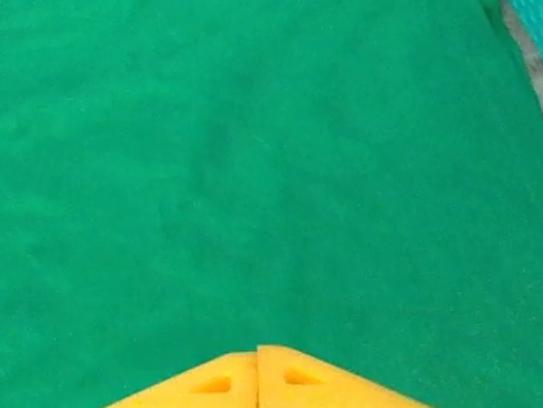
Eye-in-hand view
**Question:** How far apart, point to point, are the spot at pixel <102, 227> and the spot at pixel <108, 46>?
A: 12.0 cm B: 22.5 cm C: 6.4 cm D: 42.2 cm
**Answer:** A

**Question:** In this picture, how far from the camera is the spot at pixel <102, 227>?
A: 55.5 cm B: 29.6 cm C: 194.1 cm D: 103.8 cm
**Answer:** B

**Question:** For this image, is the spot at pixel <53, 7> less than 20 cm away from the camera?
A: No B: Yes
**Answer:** A

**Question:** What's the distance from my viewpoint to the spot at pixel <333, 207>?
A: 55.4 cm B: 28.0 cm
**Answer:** B

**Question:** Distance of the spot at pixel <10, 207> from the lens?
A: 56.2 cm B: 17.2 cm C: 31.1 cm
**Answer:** C

